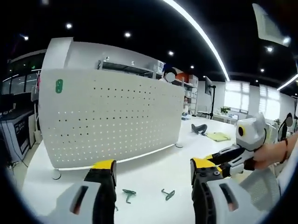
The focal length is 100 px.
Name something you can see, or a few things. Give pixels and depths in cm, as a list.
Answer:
- upright pegboard [109,118]: 33.3 cm
- worktop [153,168]: 37.8 cm

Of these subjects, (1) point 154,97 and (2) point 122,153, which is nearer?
(2) point 122,153

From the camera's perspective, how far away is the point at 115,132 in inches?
14.08

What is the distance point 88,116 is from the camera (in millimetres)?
283

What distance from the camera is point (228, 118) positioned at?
2.421 meters

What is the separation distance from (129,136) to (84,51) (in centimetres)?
289.7

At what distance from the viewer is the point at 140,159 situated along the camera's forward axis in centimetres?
43.3

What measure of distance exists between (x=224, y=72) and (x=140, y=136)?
4705mm

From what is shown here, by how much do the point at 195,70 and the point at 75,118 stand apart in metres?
5.665

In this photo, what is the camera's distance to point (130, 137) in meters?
0.405

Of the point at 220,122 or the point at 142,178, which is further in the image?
the point at 220,122

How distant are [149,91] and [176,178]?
37.6cm

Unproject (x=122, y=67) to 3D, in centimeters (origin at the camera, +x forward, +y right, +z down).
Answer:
(230.4, -77.2, -122.8)

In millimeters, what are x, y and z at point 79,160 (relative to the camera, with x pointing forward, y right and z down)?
(273, -276, 177)

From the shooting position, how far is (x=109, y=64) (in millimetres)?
2007

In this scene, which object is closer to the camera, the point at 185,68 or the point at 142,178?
the point at 142,178

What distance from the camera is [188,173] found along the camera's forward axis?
0.338 meters

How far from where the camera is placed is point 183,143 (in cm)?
64.7
